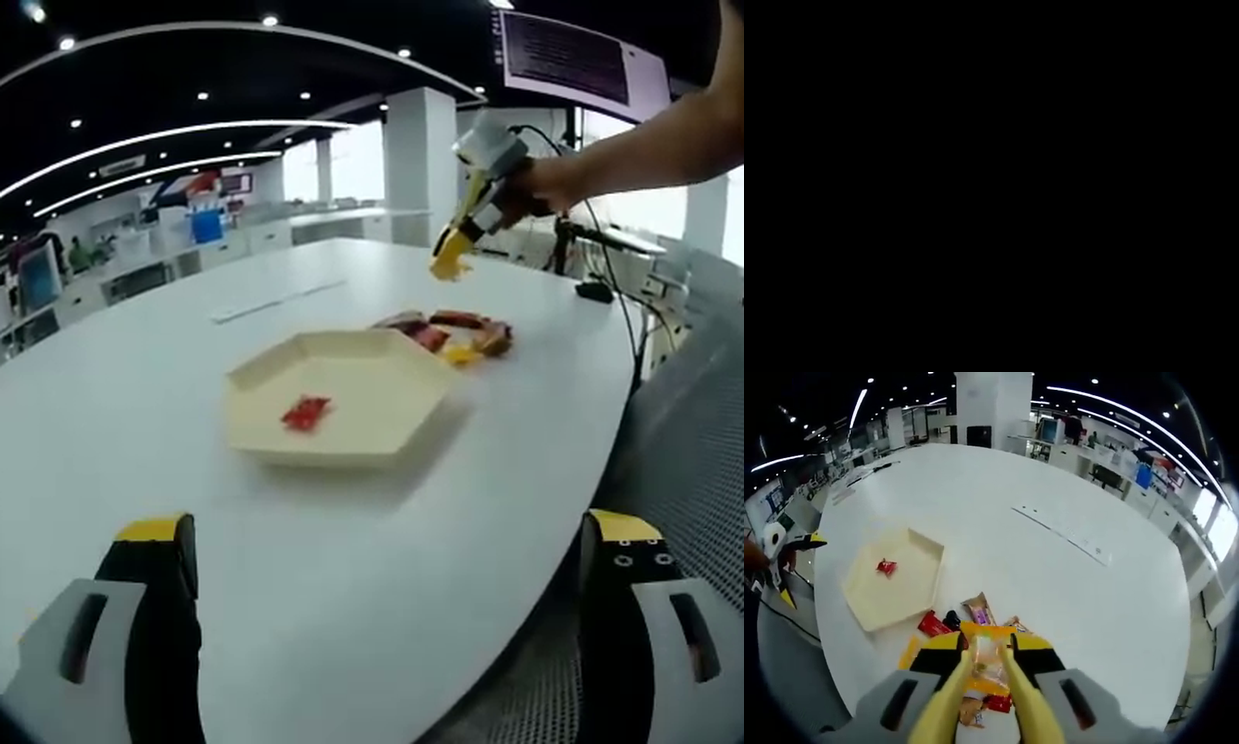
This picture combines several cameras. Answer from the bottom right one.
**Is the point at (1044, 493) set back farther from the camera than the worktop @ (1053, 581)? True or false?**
true

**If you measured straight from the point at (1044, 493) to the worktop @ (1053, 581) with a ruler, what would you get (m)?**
0.361 meters

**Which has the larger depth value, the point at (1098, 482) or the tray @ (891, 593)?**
the point at (1098, 482)

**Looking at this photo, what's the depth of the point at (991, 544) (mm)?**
335 millimeters

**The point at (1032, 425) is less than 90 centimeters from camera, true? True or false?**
false

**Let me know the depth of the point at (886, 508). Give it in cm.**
44.1 centimeters

